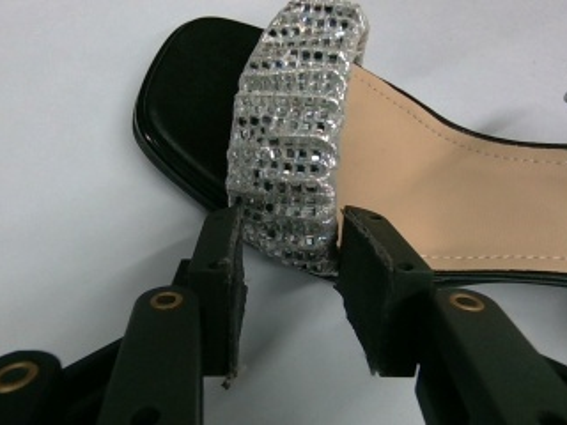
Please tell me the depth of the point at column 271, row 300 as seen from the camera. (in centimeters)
13.2 centimeters.
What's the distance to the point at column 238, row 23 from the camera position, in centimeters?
17.0 centimeters.
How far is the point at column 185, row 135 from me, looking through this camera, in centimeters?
14.2 centimeters.
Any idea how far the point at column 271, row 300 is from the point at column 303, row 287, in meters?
0.012 meters.
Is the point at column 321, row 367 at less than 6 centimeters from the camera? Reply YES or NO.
NO.
